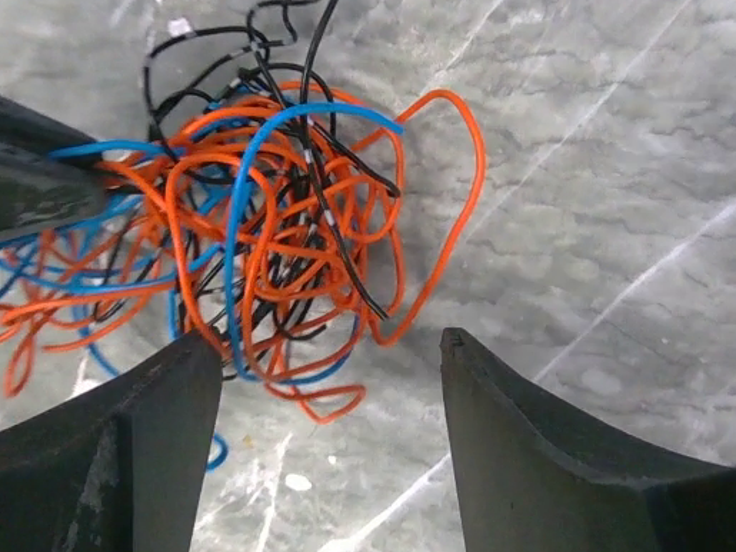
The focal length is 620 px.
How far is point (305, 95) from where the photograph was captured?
162 millimetres

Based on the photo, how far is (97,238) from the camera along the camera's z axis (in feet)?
0.630

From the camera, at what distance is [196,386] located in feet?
0.404

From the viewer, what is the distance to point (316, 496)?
19.9 centimetres

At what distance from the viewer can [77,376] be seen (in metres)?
0.213

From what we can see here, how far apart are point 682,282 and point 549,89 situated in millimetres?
58

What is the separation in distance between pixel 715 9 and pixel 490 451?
115 millimetres

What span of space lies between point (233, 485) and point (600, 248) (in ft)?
0.453

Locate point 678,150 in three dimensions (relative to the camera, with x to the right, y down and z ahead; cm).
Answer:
(7.4, -3.0, 14.9)

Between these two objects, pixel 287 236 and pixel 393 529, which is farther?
pixel 393 529

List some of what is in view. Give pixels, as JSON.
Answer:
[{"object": "cables", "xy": [277, 236]}]

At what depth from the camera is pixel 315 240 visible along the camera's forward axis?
0.158 meters

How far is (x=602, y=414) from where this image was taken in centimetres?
16.9

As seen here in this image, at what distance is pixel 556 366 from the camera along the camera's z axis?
169mm

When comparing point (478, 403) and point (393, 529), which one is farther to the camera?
point (393, 529)

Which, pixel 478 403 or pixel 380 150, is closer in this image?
pixel 478 403

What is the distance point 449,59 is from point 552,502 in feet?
0.395

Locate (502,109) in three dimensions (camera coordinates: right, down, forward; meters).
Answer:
(0.034, -0.042, 0.157)
